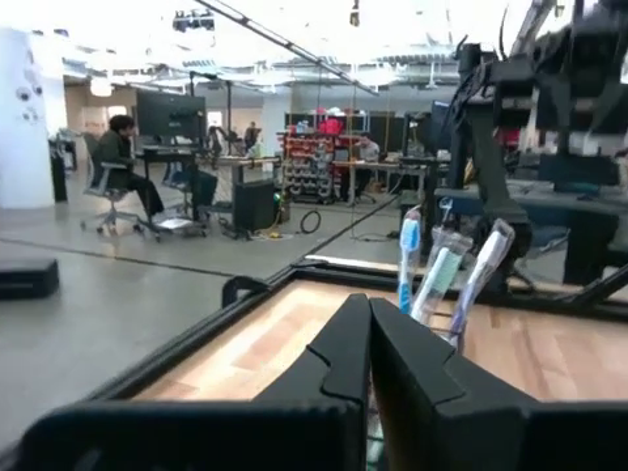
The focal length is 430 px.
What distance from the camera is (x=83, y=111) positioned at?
4847 mm

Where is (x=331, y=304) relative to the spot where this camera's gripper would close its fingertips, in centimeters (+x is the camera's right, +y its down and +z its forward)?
(1.6, 9.4, 59.5)

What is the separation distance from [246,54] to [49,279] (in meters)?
3.16

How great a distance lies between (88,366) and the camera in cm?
190.7

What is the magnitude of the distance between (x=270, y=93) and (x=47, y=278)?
9.727 ft

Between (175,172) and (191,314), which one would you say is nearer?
(191,314)

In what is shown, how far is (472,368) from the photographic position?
6.7cm

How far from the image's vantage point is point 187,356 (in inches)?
21.08

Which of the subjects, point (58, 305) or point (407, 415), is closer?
point (407, 415)

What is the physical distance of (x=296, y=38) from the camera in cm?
453.1

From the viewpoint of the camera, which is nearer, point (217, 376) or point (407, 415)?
point (407, 415)

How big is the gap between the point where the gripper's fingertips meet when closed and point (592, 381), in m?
0.52

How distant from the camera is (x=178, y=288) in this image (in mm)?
2780

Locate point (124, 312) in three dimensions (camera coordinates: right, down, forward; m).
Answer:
(-1.072, 0.435, 2.436)

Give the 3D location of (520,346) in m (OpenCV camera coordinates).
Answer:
(0.286, 0.153, 0.573)

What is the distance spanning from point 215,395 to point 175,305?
7.221ft

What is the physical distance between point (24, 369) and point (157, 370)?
1828 mm

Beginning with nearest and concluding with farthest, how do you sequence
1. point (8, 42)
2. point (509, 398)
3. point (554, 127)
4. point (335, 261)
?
point (509, 398) → point (554, 127) → point (335, 261) → point (8, 42)

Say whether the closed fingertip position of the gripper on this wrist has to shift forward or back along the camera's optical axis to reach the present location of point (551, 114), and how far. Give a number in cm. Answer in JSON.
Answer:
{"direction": "forward", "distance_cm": 33.9}

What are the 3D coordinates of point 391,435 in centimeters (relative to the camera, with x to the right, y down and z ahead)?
(1.5, 3.9, 8.1)

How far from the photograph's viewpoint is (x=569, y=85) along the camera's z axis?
16.95 inches

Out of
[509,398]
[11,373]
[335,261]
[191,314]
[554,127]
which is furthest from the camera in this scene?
[191,314]

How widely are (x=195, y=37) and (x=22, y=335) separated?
3.59m

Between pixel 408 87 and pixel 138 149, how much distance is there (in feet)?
9.39

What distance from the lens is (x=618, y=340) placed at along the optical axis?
58.9cm

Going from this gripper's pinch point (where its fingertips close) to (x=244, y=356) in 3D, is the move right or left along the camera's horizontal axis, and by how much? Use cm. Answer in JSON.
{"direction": "left", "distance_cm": 10.3}

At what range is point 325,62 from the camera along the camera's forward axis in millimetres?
4602
